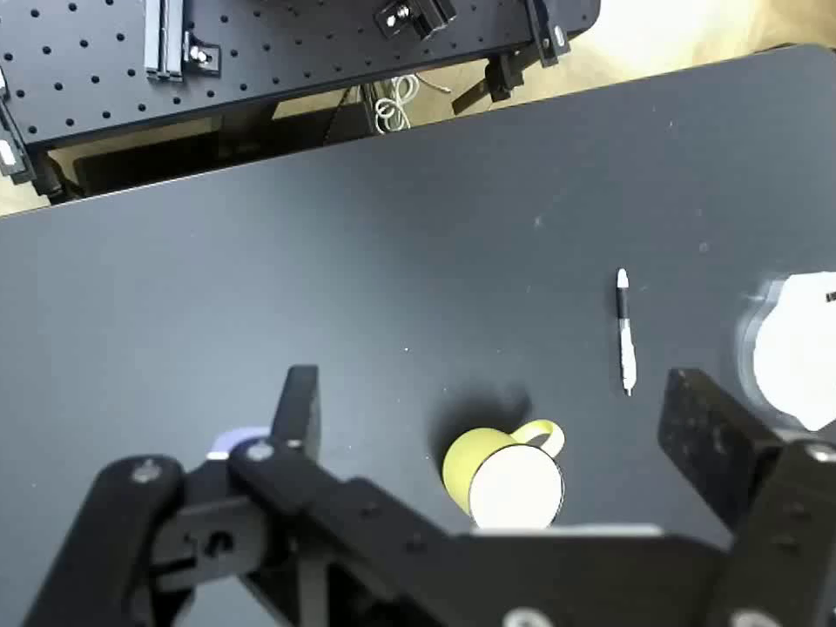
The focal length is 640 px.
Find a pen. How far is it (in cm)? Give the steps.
Pixel: (629, 368)
Edge pixels: (621, 268), (630, 395)
Span in pixels = sqrt((630 - 621)^2 + (395 - 268)^2) = 127 px
Real span: about 14.1 cm
Distance from the camera = focal length * real span / span in pixels = 640 * 14.1 / 127 = 71.1 cm
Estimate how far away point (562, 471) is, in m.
0.70
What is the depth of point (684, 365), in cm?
72.9
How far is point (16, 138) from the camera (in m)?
0.53
